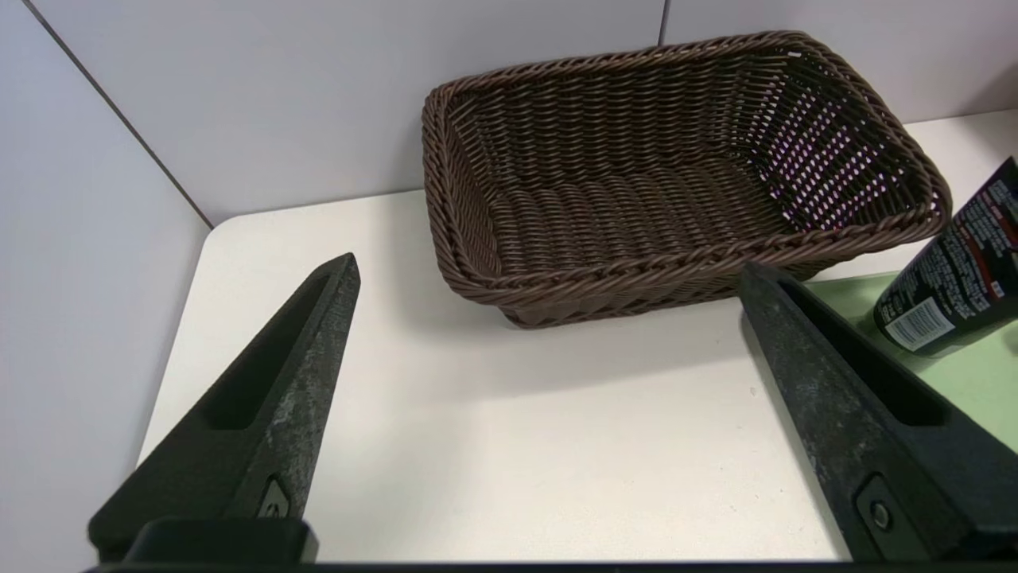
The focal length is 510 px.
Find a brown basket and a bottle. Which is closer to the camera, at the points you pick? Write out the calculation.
Brown basket: pixel (676, 166), depth ≈ 44.0 cm
Bottle: pixel (953, 278), depth ≈ 27.1 cm
Depths: 27.1 < 44.0
Closer to the camera: bottle
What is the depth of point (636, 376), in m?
0.344
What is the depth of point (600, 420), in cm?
32.9
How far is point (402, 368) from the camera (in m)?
0.364
